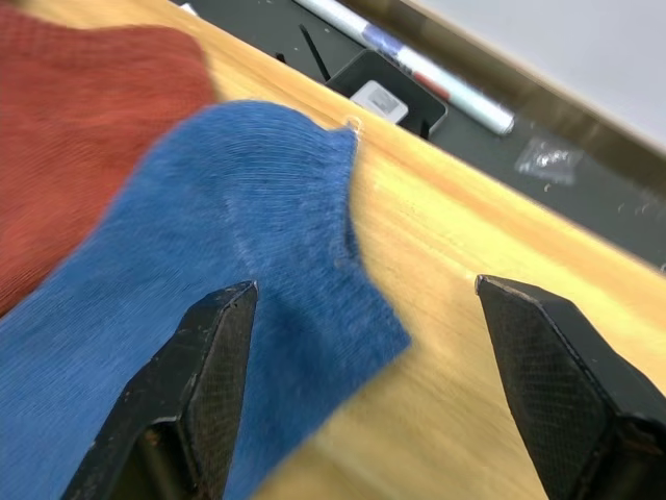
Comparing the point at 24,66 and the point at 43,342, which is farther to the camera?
the point at 24,66

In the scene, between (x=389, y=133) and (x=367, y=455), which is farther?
(x=389, y=133)

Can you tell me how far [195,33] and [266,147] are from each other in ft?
0.20

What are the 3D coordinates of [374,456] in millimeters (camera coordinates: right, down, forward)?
(11, 56, 107)

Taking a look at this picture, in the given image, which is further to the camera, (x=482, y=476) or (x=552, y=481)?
(x=482, y=476)

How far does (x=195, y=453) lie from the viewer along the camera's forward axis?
0.06 m

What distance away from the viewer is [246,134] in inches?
5.01

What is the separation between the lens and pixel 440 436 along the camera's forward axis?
108 millimetres

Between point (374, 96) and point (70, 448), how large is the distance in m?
0.86

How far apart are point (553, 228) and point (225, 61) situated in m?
0.13

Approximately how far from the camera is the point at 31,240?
113mm

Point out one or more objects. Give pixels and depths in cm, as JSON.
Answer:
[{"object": "blue sock", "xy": [209, 260], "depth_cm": 11.7}]

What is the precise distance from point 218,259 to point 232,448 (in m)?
0.05

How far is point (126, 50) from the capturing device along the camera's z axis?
14.2 cm

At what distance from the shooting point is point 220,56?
0.479 feet

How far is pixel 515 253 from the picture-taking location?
12.5cm

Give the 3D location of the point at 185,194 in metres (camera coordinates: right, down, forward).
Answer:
(-0.045, -0.016, 0.122)

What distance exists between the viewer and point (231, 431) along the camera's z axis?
0.08m
